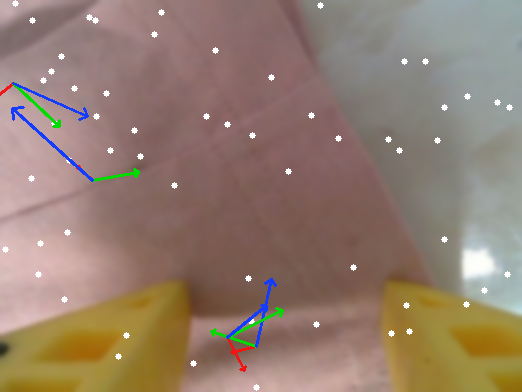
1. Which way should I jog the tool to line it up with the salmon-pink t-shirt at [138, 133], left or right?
left
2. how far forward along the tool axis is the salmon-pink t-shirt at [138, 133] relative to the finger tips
1.7 cm
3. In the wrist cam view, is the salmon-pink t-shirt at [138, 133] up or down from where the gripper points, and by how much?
3.5 cm up
